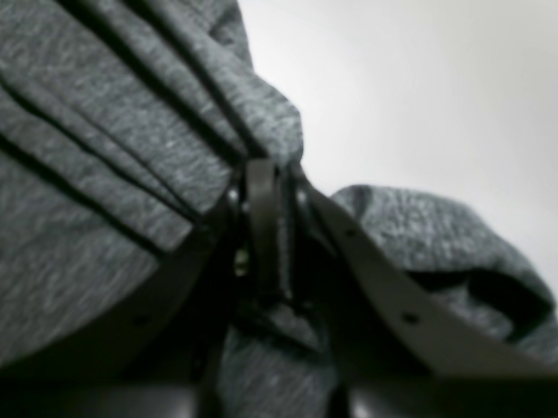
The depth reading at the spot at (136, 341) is 51 millimetres.
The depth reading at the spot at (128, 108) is 130 millimetres.
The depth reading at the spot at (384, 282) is 66 millimetres.
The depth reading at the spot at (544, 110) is 146 millimetres.
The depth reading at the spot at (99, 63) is 134 millimetres.
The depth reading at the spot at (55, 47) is 135 millimetres.
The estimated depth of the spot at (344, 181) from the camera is 130 millimetres.
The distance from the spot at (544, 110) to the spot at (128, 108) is 186 millimetres.
